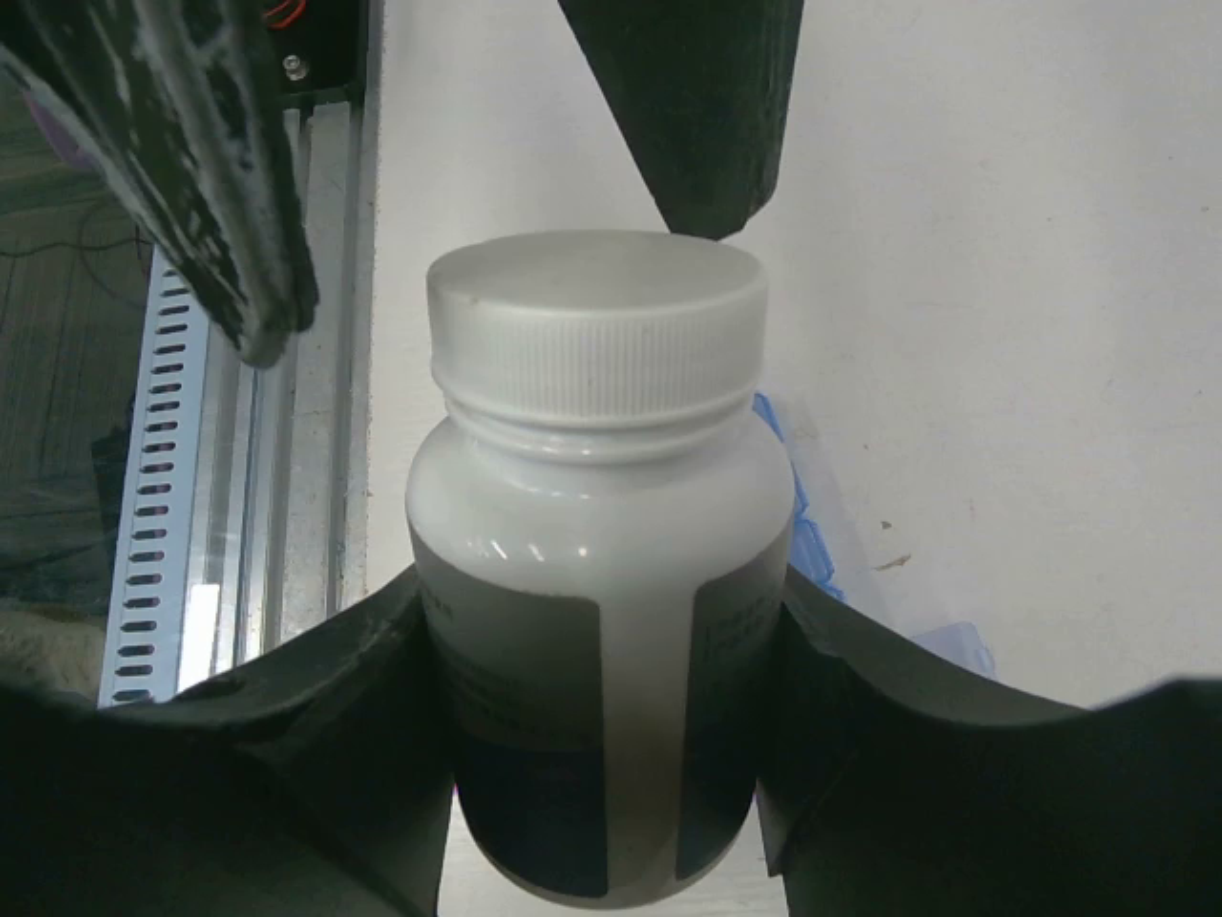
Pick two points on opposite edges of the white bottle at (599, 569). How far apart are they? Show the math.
Physical size ≈ 4.8 cm
Edge pixels: (419, 569), (783, 569)
Apparent size = 783 - 419 = 364 px
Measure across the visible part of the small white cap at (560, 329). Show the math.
Physical size ≈ 3.8 cm
Edge pixels: (432, 329), (762, 329)
Apparent size = 762 - 432 = 330 px
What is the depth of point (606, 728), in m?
0.095
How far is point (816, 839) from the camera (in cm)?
9.0
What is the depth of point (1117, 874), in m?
0.044
